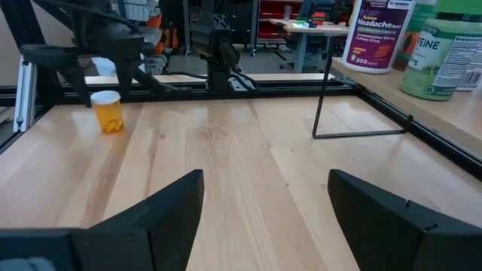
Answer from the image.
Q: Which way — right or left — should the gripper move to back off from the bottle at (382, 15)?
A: left
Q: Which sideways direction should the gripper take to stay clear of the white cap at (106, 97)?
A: right
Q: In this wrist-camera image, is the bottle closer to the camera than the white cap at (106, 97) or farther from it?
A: closer
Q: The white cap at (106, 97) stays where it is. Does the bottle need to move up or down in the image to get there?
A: down
